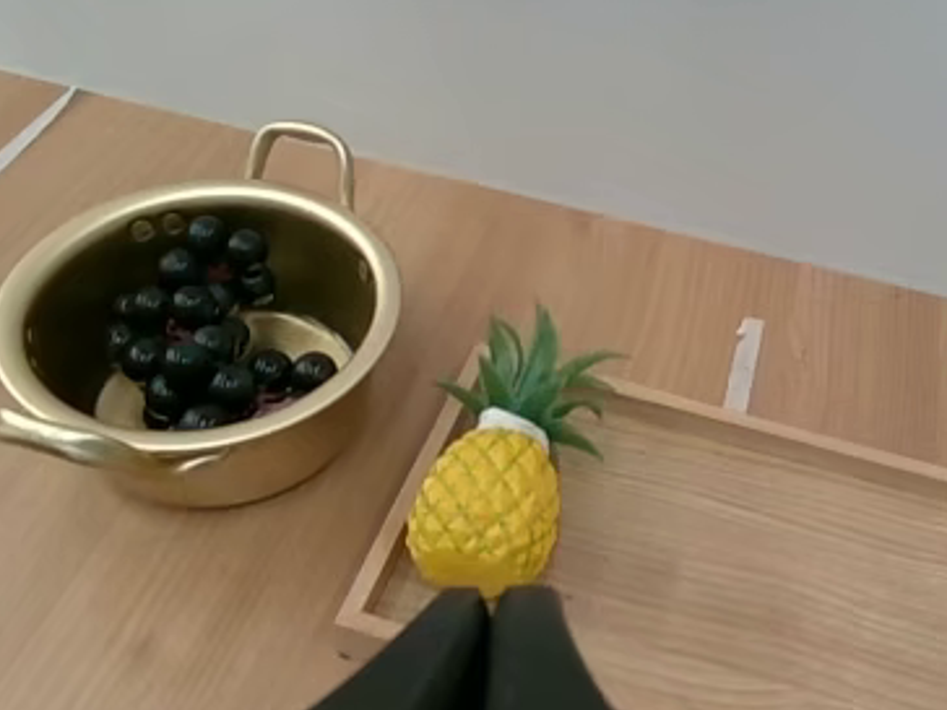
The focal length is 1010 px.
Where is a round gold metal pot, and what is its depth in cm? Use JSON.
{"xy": [334, 269], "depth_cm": 48.3}
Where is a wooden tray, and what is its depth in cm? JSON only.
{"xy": [792, 599], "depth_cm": 42.8}
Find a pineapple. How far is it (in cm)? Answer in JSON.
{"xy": [485, 513], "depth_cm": 37.7}
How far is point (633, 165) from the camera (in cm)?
57.7
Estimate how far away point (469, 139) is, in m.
0.593
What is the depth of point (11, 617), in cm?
39.6
